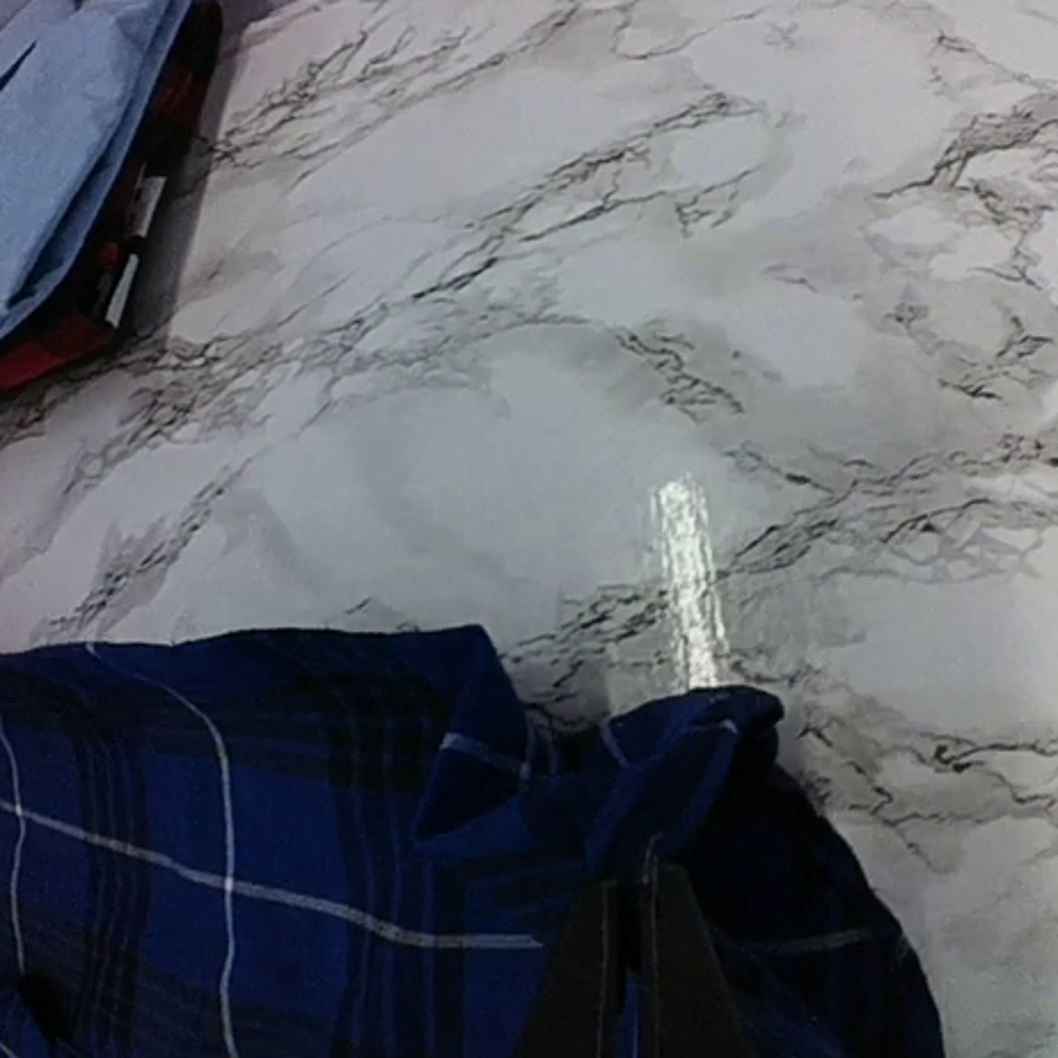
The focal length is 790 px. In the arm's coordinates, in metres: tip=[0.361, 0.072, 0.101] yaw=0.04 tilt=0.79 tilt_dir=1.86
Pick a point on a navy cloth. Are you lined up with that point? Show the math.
Navy cloth: pixel (282, 848)
Where the gripper would land if lowered vertically: (674, 859)
Gap right in the image ≈ -0.109 m
Gap up in the image ≈ -0.007 m
Image right, in the arm's axes = (cos(yaw), sin(yaw)) = (cos(0.04), sin(0.04)) = (0.999, 0.040)
Image up, in the arm's axes = (-sin(yaw), cos(yaw)) = (-0.040, 0.999)
Move = gap right * image right + gap up * image up = -0.109 * (0.999, 0.040) + (-0.007) * (-0.040, 0.999) = (-0.109, -0.011) m
Target = tip + move = (0.361, 0.072) + (-0.109, -0.011) = (0.252, 0.061) m
Length of the move = sqrt((-0.109)^2 + (-0.011)^2) = 0.110 m
Lined up (within 0.02 m)? 0.110 >= 0.02, so no
